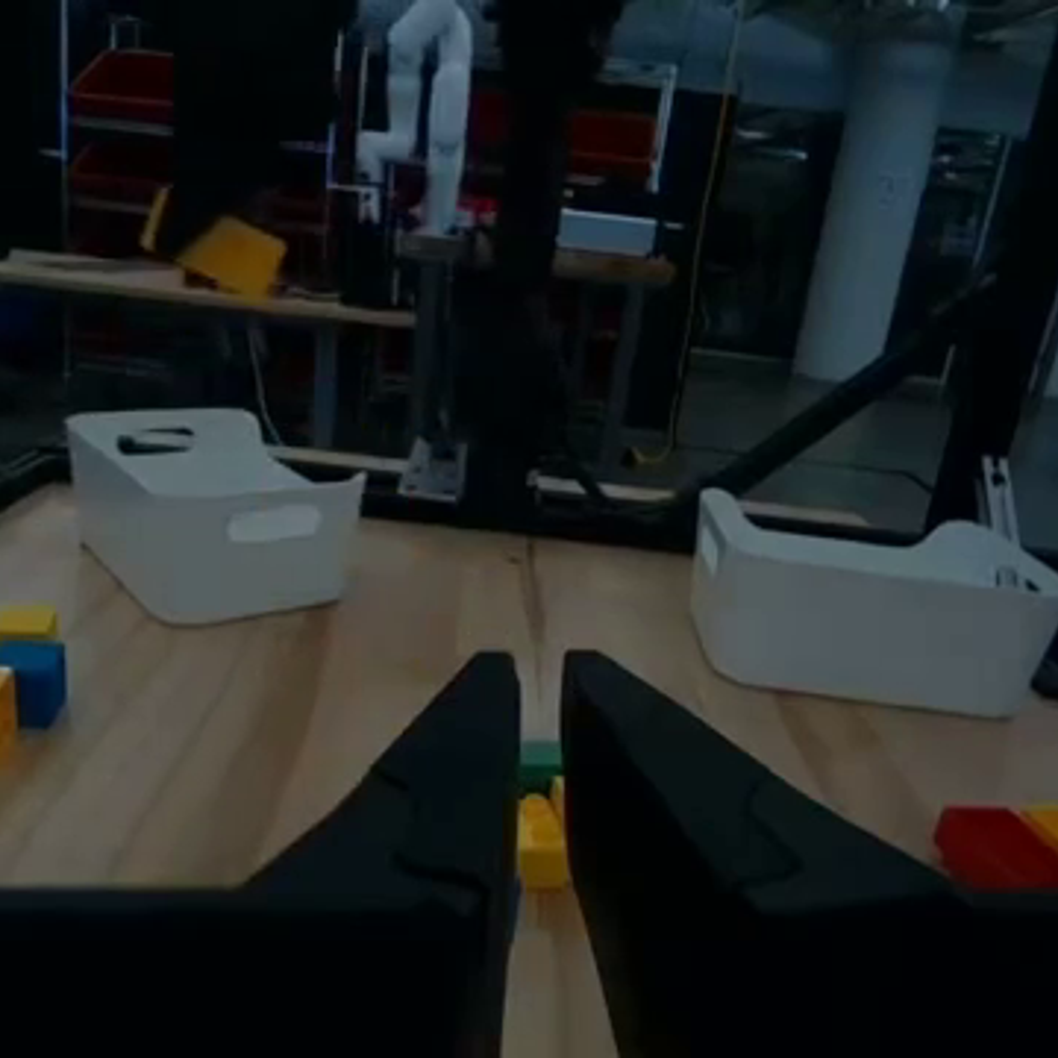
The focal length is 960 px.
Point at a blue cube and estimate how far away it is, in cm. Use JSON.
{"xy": [33, 659], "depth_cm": 43.1}
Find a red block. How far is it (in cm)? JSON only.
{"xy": [994, 853], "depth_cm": 37.9}
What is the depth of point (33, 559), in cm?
60.8
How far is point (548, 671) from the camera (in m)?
0.541
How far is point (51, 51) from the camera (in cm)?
335.0
